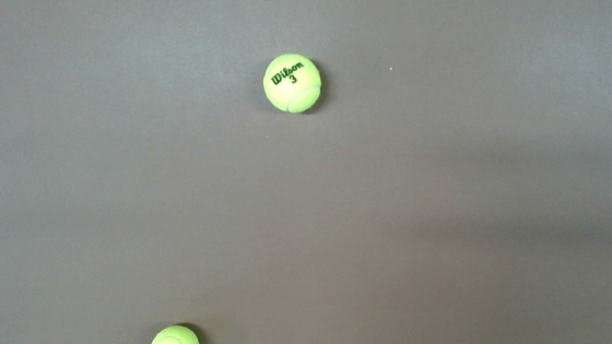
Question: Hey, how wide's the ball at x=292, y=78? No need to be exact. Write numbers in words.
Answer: seven centimetres

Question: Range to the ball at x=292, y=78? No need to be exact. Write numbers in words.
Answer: forty-nine centimetres

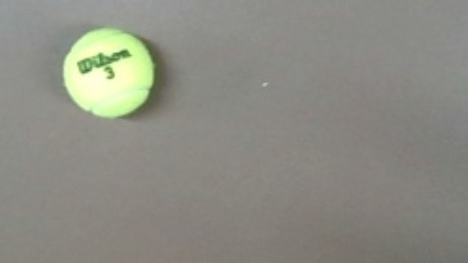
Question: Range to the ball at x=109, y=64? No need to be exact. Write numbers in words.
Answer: fifty-five centimetres

